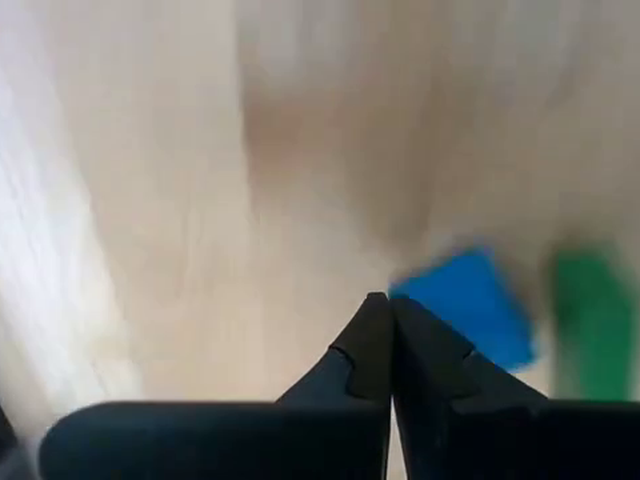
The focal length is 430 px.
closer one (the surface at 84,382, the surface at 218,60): surface at 218,60
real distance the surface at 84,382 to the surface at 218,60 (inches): 5.1
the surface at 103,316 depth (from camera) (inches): 5.8
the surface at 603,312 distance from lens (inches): 4.6
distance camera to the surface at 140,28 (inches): 3.9
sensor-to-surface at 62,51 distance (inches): 4.1
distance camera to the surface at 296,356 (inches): 5.6
